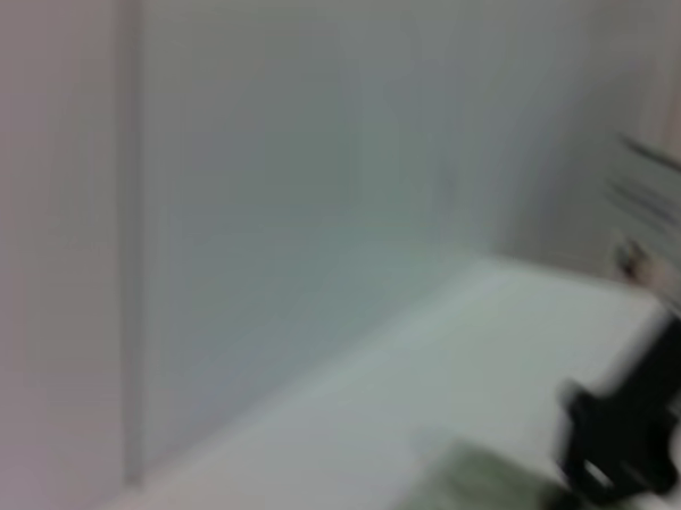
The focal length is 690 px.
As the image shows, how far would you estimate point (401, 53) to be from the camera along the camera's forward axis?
0.612 metres

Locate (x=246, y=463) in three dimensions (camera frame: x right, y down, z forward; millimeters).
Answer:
(-66, 147, 484)

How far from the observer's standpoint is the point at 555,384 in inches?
24.23

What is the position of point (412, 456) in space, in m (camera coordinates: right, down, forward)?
(0.052, 0.145, 0.501)

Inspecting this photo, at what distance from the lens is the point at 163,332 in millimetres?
451

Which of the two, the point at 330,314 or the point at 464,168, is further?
the point at 464,168

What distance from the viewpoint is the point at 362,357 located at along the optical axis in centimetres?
64.5

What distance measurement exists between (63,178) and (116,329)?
0.331 ft

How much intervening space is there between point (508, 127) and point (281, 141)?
0.411m

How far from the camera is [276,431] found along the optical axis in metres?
0.523

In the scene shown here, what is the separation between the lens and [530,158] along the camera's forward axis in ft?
2.993

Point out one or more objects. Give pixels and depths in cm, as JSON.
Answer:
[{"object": "pale wall", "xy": [293, 192], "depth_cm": 53.2}]

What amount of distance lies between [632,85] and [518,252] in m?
0.441

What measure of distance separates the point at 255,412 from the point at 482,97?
1.400ft

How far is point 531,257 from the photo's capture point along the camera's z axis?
1009 millimetres

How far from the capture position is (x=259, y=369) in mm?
544

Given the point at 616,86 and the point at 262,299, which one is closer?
the point at 262,299

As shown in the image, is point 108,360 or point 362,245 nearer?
point 108,360
